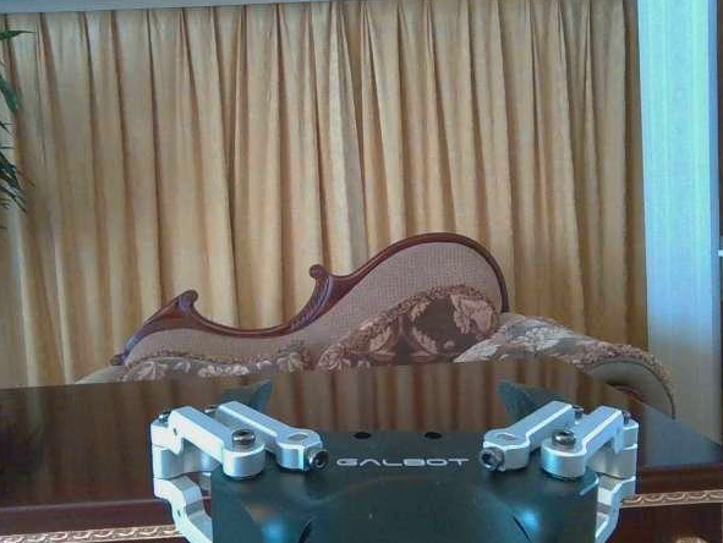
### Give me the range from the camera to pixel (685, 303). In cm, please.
about 199 cm

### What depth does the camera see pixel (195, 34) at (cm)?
about 255 cm

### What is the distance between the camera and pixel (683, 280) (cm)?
about 200 cm

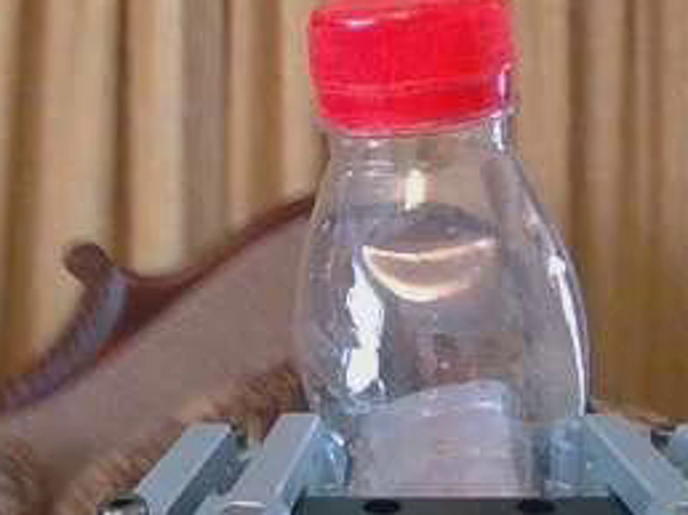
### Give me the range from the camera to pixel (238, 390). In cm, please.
about 160 cm

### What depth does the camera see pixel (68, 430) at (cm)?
about 175 cm

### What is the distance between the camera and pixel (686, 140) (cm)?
about 247 cm

